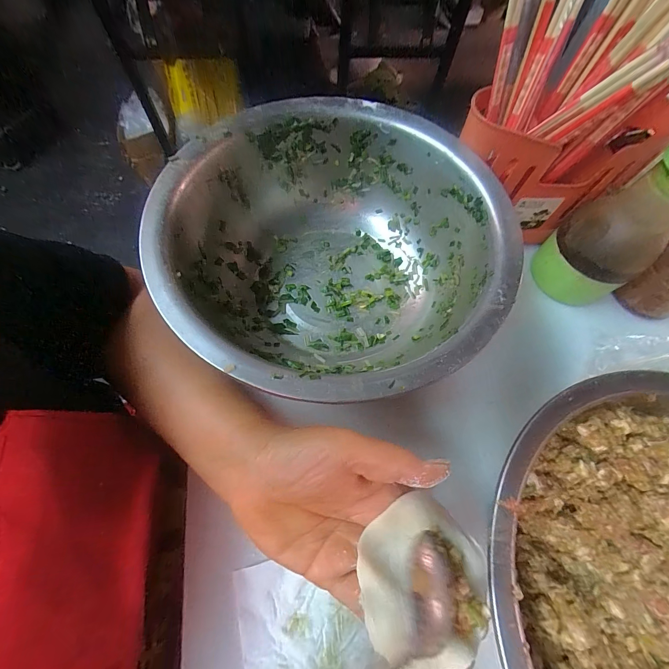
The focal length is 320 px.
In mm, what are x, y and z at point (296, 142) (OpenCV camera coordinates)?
(-37, -190, 315)

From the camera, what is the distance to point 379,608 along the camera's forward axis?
0.558 feet

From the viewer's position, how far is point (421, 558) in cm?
16.6

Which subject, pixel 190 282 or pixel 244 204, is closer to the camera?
pixel 190 282

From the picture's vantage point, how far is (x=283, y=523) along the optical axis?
0.184 metres

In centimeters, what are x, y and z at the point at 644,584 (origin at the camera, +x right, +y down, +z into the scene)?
(19.4, 15.7, 20.0)

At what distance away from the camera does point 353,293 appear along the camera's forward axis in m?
0.341

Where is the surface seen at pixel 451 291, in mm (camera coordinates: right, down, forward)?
(112, -41, 303)

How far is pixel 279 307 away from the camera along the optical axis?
0.331 metres

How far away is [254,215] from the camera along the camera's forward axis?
13.20 inches

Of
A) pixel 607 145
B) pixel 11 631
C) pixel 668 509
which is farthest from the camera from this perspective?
pixel 607 145

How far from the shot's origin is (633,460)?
0.715ft

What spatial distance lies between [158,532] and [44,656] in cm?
10.6

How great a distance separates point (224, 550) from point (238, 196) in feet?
1.028

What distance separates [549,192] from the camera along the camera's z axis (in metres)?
0.301

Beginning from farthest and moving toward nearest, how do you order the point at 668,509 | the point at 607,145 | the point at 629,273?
1. the point at 629,273
2. the point at 607,145
3. the point at 668,509

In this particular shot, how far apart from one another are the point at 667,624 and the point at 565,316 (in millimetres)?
254

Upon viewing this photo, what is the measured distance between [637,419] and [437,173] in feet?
0.849

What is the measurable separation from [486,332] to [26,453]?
0.280 metres

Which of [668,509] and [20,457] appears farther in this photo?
[668,509]

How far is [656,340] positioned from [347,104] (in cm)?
38.7

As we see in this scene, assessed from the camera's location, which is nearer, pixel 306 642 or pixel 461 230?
pixel 306 642

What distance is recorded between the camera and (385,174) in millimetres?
335
